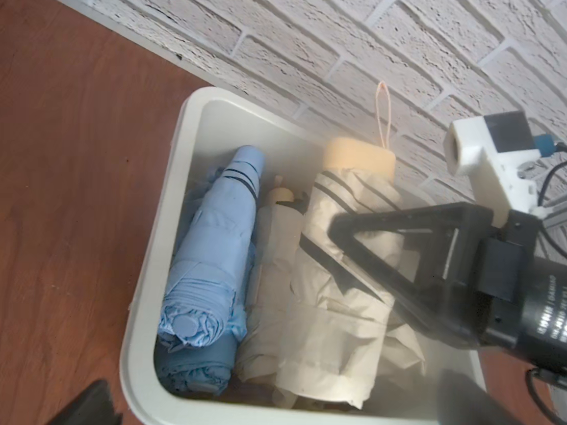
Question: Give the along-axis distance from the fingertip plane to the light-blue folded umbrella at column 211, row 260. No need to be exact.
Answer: That'd be 11 centimetres.

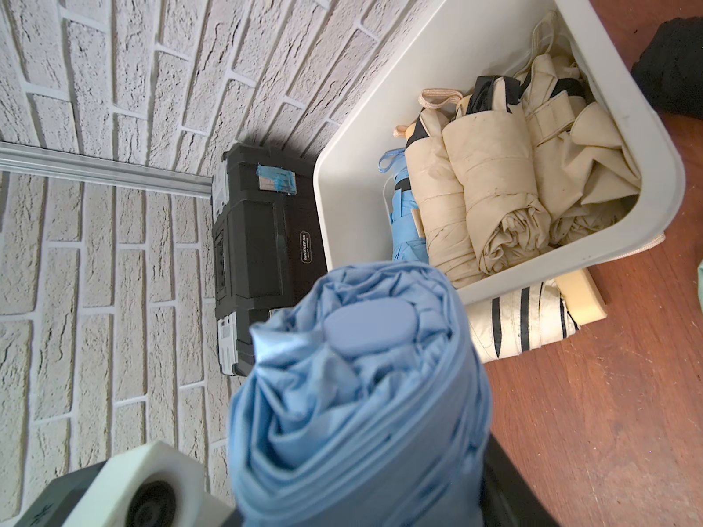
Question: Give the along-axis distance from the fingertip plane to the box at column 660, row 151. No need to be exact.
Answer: That'd be 8 centimetres.

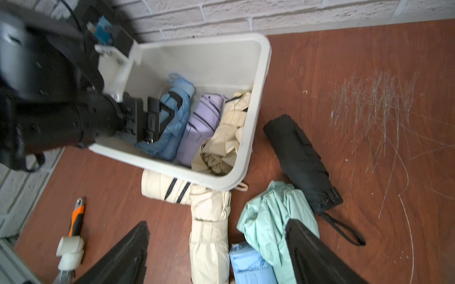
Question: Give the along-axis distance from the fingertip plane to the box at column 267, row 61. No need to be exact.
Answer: That'd be 17 centimetres.

